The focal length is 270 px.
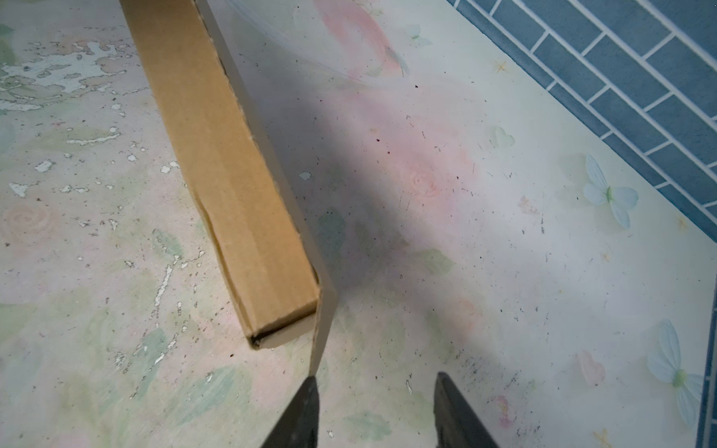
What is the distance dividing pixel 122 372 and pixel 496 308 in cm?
35.2

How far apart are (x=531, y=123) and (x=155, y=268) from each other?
51.5 cm

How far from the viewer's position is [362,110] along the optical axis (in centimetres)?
35.4

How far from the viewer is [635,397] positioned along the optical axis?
297 mm

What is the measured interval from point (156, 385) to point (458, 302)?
283 mm

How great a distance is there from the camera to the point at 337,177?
314 mm

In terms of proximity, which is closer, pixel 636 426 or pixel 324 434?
pixel 324 434

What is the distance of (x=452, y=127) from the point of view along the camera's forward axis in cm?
37.8

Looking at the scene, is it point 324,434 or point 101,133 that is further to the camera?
point 101,133

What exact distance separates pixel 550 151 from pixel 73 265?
1.875 feet

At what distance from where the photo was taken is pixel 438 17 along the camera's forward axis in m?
0.453

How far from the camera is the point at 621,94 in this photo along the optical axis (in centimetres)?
41.4

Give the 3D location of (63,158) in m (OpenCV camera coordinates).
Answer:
(-0.265, -0.055, 0.263)

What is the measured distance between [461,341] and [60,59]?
48.8 centimetres

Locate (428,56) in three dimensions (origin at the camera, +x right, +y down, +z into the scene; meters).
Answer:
(0.108, -0.238, 0.416)

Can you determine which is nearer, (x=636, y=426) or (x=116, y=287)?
(x=116, y=287)

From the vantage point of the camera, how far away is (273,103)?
33.0 cm

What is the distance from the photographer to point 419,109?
376mm

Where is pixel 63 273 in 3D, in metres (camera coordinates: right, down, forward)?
(-0.239, 0.038, 0.234)

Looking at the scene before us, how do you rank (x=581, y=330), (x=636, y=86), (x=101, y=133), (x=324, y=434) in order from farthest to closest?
(x=636, y=86)
(x=581, y=330)
(x=101, y=133)
(x=324, y=434)

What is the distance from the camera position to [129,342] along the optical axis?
0.740ft

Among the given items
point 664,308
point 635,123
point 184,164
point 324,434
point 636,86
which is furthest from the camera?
point 635,123

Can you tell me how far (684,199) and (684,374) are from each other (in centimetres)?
28.7
